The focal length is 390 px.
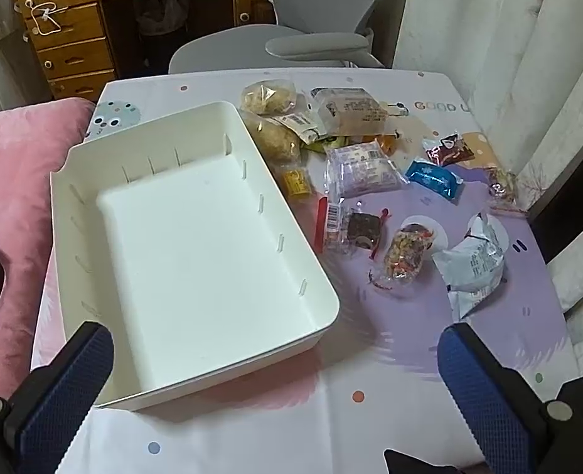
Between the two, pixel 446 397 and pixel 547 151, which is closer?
pixel 446 397

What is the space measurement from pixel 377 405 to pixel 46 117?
86.8 centimetres

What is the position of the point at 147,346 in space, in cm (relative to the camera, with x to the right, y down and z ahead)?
(-15.1, 11.8, 38.0)

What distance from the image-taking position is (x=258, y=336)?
39.5cm

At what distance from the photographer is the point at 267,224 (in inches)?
18.22

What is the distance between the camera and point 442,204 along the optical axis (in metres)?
0.50

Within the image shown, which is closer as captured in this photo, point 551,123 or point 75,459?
point 75,459

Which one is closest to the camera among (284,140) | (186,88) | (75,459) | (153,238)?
(75,459)

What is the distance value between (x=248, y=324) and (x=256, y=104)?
32.8 centimetres

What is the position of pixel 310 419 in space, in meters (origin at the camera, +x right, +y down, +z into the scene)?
(0.020, 0.180, 0.352)

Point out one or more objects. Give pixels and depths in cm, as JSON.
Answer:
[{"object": "blue packet", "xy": [433, 179], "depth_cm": 50.1}, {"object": "empty white bin", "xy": [210, 343], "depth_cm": 38.7}, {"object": "purple-white pack", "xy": [361, 167], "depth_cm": 48.6}, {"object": "silver packet", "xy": [471, 259], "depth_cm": 38.9}, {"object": "small table", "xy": [336, 419], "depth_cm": 35.3}]

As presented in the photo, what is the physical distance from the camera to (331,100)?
1.634 feet

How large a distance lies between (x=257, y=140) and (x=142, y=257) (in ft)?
0.70

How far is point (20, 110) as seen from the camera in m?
0.75

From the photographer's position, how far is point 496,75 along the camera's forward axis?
519 mm

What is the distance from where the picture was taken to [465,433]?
1.128 ft

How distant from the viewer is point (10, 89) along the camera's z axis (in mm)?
1158

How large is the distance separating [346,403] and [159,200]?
0.33 metres
